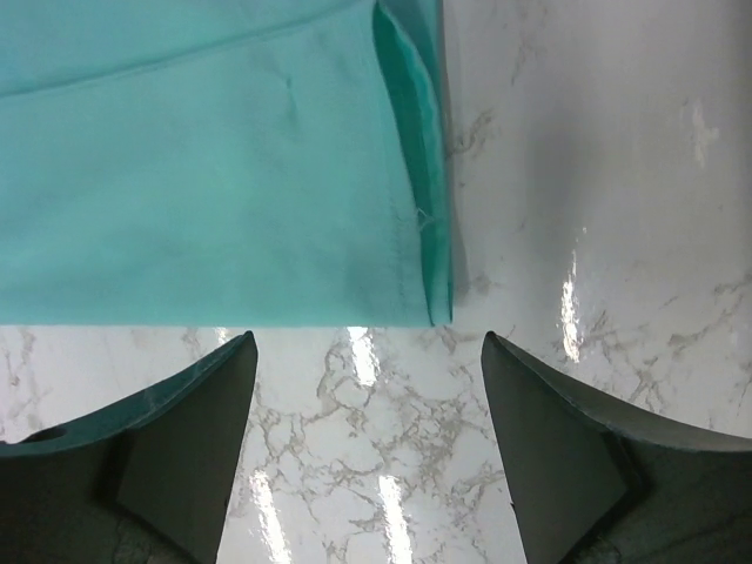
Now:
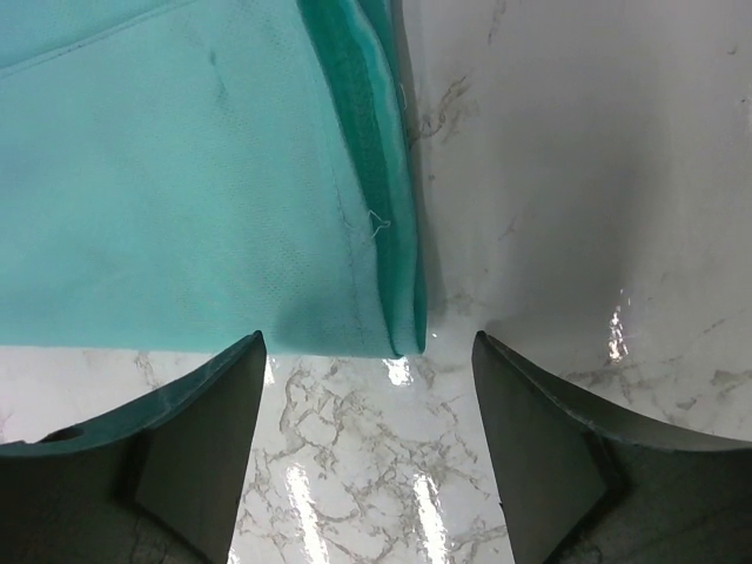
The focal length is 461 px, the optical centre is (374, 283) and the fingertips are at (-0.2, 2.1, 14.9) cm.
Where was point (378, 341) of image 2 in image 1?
[419, 313]
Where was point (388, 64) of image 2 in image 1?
[436, 97]
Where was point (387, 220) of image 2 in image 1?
[431, 216]
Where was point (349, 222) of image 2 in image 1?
[400, 218]
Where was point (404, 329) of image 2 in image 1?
[440, 304]
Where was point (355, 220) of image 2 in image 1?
[405, 216]
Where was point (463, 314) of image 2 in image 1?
[482, 293]
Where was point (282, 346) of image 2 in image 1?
[332, 319]
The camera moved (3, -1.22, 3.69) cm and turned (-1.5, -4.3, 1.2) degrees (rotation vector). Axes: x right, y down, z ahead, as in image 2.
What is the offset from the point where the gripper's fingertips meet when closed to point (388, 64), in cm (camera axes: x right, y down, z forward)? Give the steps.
Same point in image 1: (436, 97)
Lens distortion: small
Without the rotation = (436, 97) rotated by (1.5, 4.3, -1.2) degrees = (468, 79)
Shift in x = 468 - 388 = 80 px
Pixels from centre = 468 - 374 = 94 px
Depth = (focal length · move right - pixels from centre · move ahead) / shift = (461 · 3 - 94 · 3.69) / 80 = (1383 - 346.86) / 80 = 1036.14 / 80 = 13.0 cm
Right of the camera = (x - centre x) · depth / focal length = (388 - 374) · 13.0 / 461 = 0.4 cm
Down from the camera = (y - centre y) · depth / focal length = (64 - 283) · 13.0 / 461 = -6.2 cm
From the fingertips = (right, down, depth) - fingertips = (0.4, -6.2, 13.0) - (-0.2, 2.1, 14.9) = (0.6, -8.3, -1.9) cm
Between the fingers? no
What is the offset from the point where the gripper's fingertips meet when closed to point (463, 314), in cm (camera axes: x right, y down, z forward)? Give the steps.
Same point in image 1: (482, 293)
Lens distortion: small
Without the rotation = (482, 293) rotated by (1.5, 4.3, -1.2) degrees = (519, 278)
Shift in x = 519 - 463 = 56 px
Pixels from centre = 519 - 374 = 145 px
Depth = (focal length · move right - pixels from centre · move ahead) / shift = (461 · 3 - 145 · 3.69) / 56 = (1383 - 535.05) / 56 = 847.95 / 56 = 15.1 cm
Right of the camera = (x - centre x) · depth / focal length = (463 - 374) · 15.1 / 461 = 2.9 cm
Down from the camera = (y - centre y) · depth / focal length = (314 - 283) · 15.1 / 461 = 1.0 cm
From the fingertips = (right, down, depth) - fingertips = (2.9, 1.0, 15.1) - (-0.2, 2.1, 14.9) = (3.1, -1.1, 0.2) cm
Between the fingers? maybe
